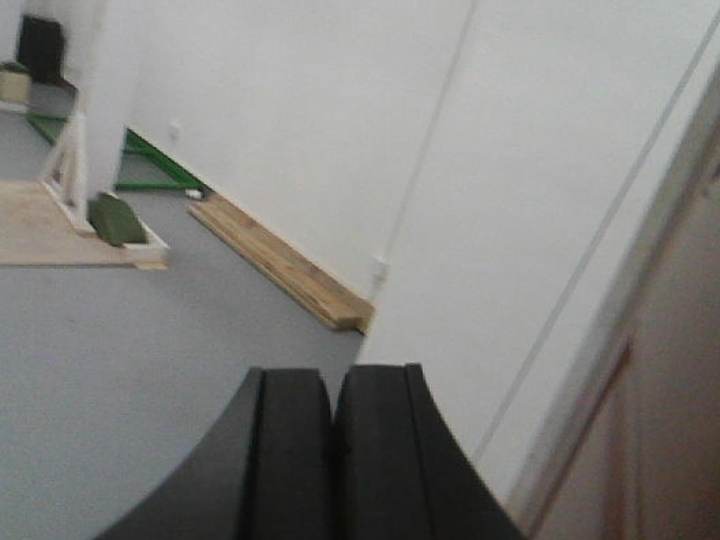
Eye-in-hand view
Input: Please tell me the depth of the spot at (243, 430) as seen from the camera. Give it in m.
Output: 0.10m
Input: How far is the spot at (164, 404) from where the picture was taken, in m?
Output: 1.88m
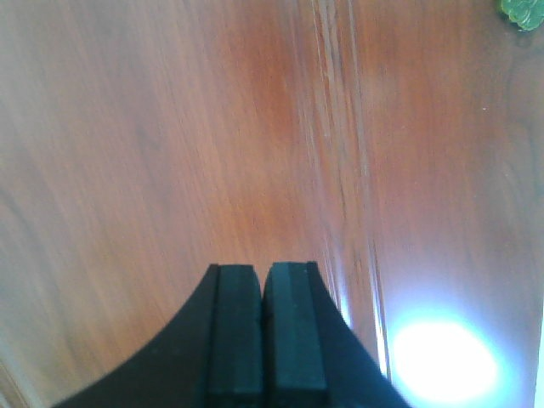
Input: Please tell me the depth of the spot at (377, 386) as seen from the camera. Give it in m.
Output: 0.07m
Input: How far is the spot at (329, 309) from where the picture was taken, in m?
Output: 0.09m
